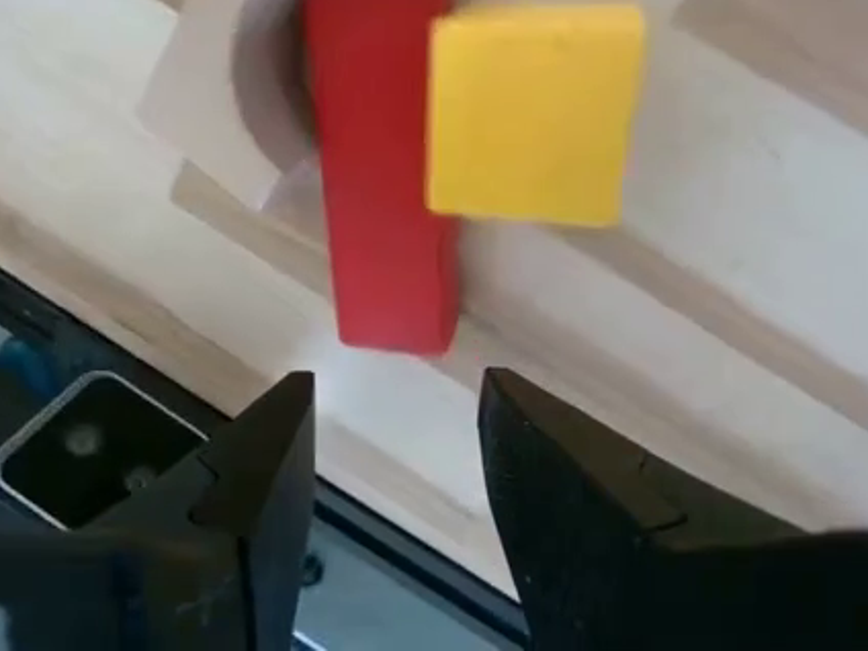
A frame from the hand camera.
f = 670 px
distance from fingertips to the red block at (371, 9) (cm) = 6.2
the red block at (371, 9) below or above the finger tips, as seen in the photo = above
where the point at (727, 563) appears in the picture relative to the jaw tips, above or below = below
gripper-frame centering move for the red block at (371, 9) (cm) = left: 0.5, up: 6.0
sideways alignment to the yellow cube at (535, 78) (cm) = right: 1.8
